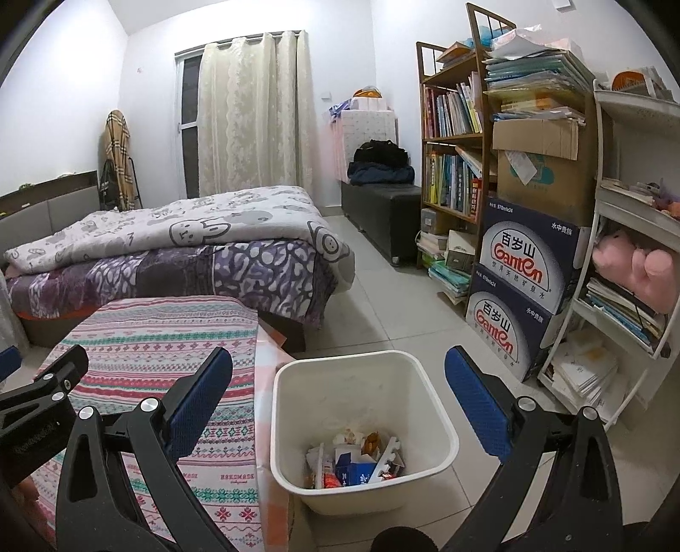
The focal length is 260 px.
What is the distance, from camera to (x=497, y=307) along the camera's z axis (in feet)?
2.356

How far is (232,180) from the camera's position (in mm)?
2378

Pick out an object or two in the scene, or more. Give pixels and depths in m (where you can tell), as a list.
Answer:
- white square bin [429, 408]: 0.326 m
- bed [179, 251]: 0.657 m
- white shelf rack [640, 214]
- bookshelf [455, 140]: 0.872 m

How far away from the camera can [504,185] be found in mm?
665

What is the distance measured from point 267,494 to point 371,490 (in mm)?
112

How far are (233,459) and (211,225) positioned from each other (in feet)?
2.084

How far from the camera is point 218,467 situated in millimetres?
221

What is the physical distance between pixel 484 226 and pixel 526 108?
16.57 inches

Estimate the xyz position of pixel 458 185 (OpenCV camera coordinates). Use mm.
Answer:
(494, -386, 976)

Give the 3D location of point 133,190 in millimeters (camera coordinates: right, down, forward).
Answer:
(-2267, -949, 2084)

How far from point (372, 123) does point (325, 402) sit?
6.981ft

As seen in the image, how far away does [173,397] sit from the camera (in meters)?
0.069

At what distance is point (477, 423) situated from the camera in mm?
75

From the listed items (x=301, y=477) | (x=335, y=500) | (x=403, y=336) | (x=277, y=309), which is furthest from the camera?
(x=403, y=336)

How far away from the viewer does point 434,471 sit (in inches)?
8.57

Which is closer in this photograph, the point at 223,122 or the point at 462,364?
the point at 462,364

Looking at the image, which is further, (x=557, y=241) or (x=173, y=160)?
(x=173, y=160)

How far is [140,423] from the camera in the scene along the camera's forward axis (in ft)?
0.169
